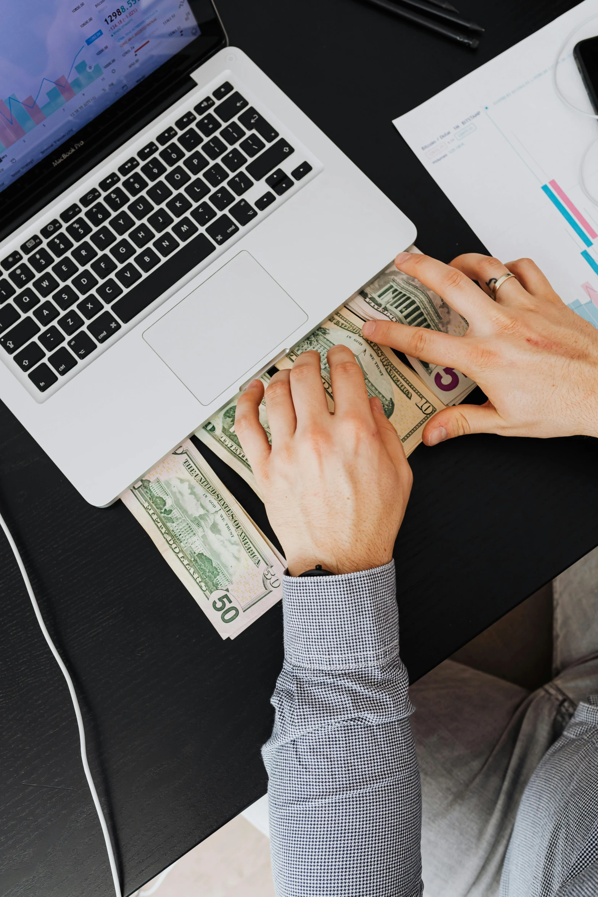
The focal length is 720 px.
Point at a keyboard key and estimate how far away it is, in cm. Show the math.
Location: (163, 277)
Endpoints: (117, 315), (210, 240)
Size in pixels = sqrt((210 - 117)**2 + (315 - 240)**2) = 119 px
Real size ~ 9.1 cm
Distance from the camera = focal length * real size / size in pixels = 720 * 9.1 / 119 = 55.1 cm
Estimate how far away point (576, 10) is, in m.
0.622
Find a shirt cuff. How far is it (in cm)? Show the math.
Location: (342, 619)
Endpoints: (284, 629), (397, 610)
Size in pixels = sqrt((397 - 284)**2 + (629 - 610)**2) = 115 px
Real size ~ 7.9 cm
Distance from the camera = focal length * real size / size in pixels = 720 * 7.9 / 115 = 49.5 cm
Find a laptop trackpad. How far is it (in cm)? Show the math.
Location: (226, 328)
Endpoints: (170, 370), (281, 287)
Size in pixels = sqrt((281 - 170)**2 + (370 - 287)**2) = 139 px
Real size ~ 10.6 cm
Distance from the camera = focal length * real size / size in pixels = 720 * 10.6 / 139 = 54.9 cm
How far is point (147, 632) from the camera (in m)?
0.543
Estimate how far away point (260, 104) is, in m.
0.584
